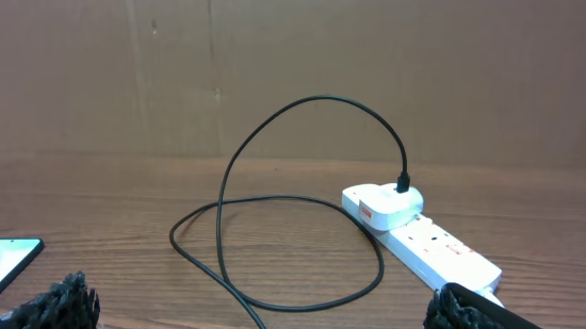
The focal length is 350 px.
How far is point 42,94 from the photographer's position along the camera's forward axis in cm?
62.5

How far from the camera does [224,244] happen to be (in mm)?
409

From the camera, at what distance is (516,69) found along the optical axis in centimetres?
56.4

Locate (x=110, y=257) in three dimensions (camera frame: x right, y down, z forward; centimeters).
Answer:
(-21.0, 10.7, 38.1)

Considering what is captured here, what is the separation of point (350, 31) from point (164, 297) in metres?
0.464

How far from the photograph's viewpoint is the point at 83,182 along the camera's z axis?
1.801 ft

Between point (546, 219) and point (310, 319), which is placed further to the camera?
point (546, 219)

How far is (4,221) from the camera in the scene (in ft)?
1.441

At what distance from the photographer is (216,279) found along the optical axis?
322 mm

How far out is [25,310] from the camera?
68mm

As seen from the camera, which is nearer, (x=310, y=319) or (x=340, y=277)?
(x=310, y=319)

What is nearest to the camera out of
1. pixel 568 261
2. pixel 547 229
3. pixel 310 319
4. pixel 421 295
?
pixel 310 319

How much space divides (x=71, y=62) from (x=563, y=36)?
80.1cm

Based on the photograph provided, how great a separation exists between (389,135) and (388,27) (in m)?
0.178

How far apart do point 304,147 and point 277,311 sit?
0.360 m

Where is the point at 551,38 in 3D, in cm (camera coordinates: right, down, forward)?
(38.6, -18.8, 54.4)

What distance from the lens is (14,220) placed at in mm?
442

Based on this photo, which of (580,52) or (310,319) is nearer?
(310,319)

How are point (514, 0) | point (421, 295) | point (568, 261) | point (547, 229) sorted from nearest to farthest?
1. point (421, 295)
2. point (568, 261)
3. point (547, 229)
4. point (514, 0)

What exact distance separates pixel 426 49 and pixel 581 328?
1.345 ft

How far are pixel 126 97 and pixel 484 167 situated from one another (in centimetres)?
64.6

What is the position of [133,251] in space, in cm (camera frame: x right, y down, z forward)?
(-18.8, 10.3, 39.2)

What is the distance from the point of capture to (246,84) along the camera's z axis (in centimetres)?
59.8
